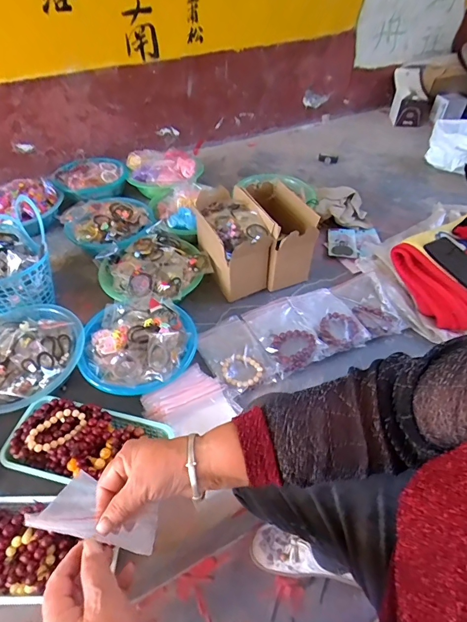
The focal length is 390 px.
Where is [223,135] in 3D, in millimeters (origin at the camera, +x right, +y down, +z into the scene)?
(-38, -703, 1550)

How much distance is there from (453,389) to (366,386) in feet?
0.301

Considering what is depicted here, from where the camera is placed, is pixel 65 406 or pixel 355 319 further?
pixel 355 319

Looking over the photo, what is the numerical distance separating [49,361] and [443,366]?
655mm

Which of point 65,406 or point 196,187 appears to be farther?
point 196,187

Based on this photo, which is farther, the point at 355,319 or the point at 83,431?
the point at 355,319

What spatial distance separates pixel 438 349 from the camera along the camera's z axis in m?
0.355

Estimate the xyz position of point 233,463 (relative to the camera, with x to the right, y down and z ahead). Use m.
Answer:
(0.000, 0.140, 0.357)

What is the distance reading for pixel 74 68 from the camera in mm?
1181

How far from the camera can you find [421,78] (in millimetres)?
1616

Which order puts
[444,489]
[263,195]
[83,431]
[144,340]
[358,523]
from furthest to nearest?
1. [263,195]
2. [144,340]
3. [83,431]
4. [358,523]
5. [444,489]

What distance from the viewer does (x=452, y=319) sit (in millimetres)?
852

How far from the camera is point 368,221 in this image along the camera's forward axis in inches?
45.44

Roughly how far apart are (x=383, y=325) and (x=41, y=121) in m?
1.173

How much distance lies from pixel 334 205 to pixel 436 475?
967mm

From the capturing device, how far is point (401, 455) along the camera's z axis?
369mm

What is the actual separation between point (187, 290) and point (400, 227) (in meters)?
0.683

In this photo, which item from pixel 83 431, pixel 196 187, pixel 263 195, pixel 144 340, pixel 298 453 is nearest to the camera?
pixel 298 453

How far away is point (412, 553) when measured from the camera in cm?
28.3

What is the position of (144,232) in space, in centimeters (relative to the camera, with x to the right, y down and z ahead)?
(-22.6, -19.8, 98.3)

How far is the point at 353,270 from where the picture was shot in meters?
1.009

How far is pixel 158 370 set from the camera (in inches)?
27.88

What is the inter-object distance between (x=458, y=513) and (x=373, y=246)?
0.861 meters
